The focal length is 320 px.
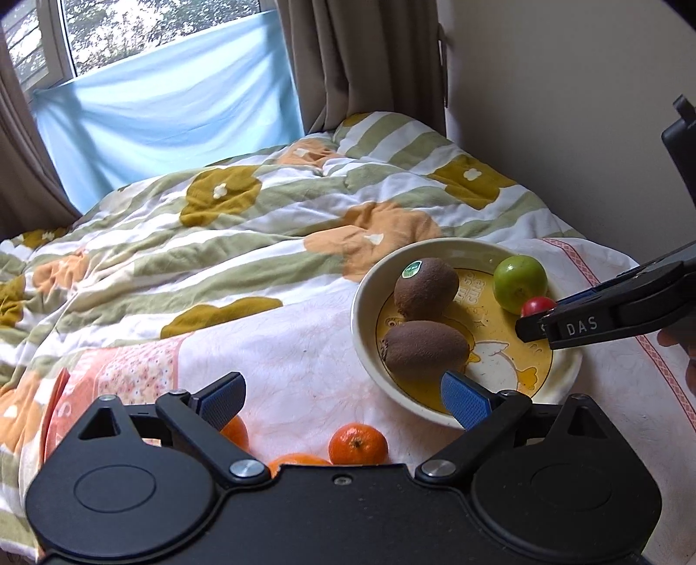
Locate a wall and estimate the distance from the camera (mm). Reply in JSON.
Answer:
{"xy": [566, 109], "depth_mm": 633}

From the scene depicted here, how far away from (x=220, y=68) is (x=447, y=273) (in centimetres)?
133.6

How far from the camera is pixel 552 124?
71.2 cm

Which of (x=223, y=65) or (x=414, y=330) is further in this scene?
(x=223, y=65)

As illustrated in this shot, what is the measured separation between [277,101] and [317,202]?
0.809 m

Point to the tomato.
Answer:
(537, 305)

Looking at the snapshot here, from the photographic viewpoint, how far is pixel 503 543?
1.52 inches

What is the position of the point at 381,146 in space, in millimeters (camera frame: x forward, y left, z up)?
(960, -124, 500)

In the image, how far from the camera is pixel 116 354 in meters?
0.317

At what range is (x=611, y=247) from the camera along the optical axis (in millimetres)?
665

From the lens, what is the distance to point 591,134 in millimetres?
591

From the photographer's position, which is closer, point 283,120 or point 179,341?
point 179,341

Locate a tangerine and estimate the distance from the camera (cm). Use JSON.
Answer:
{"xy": [358, 444], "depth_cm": 19.3}

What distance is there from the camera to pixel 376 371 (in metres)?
0.224

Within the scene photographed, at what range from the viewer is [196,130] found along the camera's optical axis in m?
1.153

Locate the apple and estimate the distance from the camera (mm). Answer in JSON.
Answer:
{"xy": [520, 283], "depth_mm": 249}

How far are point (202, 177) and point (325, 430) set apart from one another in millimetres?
908

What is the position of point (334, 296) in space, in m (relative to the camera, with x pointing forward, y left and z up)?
(0.339, 0.008, 0.005)

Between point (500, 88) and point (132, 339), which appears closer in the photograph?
point (132, 339)

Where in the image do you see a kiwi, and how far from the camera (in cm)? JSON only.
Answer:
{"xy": [426, 288], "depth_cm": 26.2}

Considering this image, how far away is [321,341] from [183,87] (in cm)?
133.7

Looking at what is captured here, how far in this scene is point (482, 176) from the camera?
765 mm
